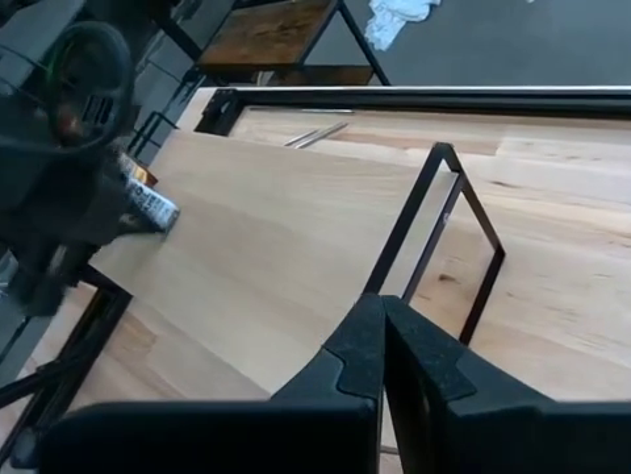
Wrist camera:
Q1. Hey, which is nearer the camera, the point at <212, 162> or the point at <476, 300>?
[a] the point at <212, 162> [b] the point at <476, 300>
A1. [b] the point at <476, 300>

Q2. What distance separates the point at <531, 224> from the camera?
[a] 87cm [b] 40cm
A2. [b] 40cm

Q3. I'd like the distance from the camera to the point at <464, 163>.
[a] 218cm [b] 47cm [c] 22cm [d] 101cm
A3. [b] 47cm

